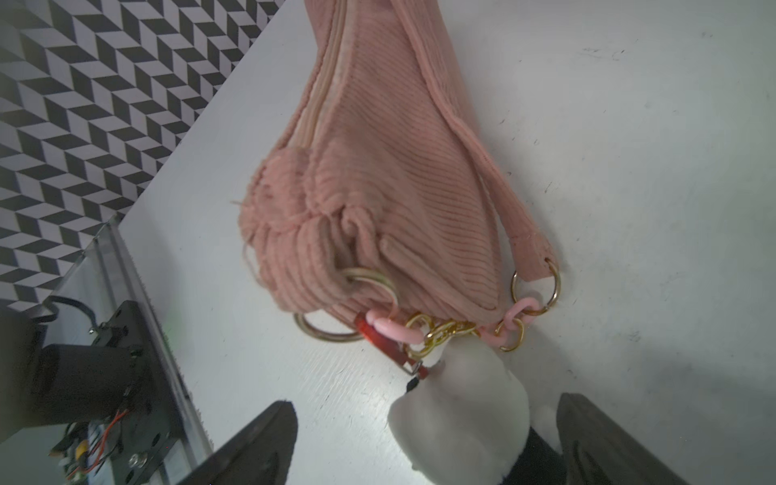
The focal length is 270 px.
Left or right: which way must the jaws travel to line up with the zipper?
[A] right
[B] left
[B]
In the camera on the hand, the zipper is how much up or down from the gripper center line?
[A] 8.0cm down
[B] 8.0cm up
[B]
